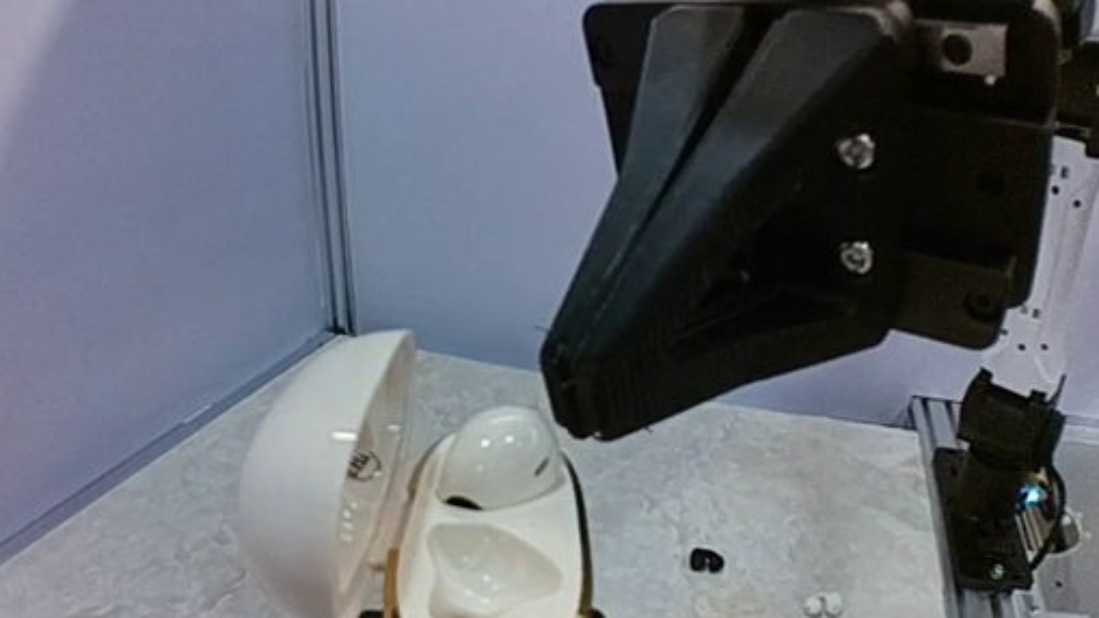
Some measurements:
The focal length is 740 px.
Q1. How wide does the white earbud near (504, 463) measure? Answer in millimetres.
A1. Something like 16 millimetres.

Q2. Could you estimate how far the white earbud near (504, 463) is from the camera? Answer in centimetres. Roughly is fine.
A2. Depth: 9 centimetres.

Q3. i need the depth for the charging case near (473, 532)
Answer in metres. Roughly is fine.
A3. The camera is 0.08 metres from the charging case near (473, 532).

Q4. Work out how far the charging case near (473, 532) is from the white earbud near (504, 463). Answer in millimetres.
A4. It's about 12 millimetres.

